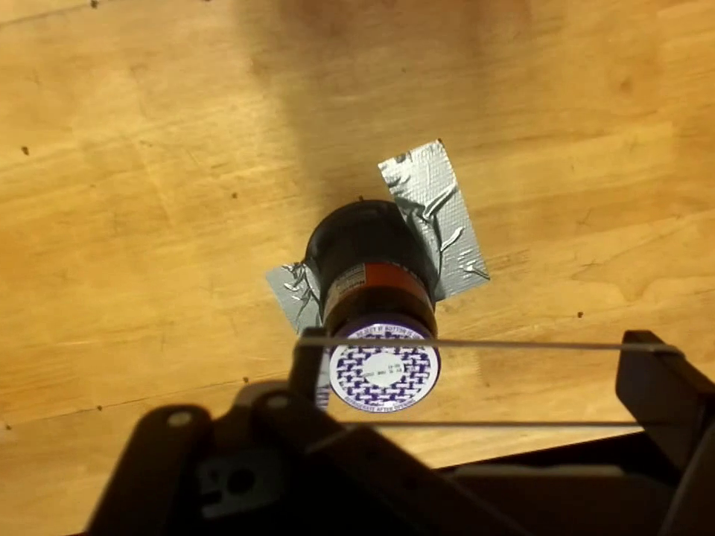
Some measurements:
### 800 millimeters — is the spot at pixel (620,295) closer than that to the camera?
yes

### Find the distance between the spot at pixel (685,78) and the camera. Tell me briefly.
Looks like 379 millimeters.

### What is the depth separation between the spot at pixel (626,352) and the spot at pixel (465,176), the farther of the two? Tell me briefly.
255 millimeters.

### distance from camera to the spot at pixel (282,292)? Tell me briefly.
Roughly 450 millimeters from the viewpoint.

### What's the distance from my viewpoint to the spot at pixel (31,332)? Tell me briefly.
Looks like 461 millimeters.

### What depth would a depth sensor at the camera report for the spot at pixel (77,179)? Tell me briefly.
402 millimeters from the camera.

